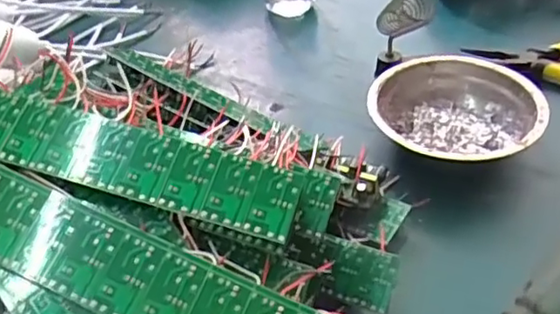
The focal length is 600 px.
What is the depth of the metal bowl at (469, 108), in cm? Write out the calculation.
Opposite edges: (367, 93), (549, 123)
Physical size ≈ 14.6 cm
Size in the image = √((549 − 367)² + (123 − 93)²) = 184 px
Depth = focal length × physical size ÷ size in the image = 600 × 14.6 ÷ 184 = 47.6 cm
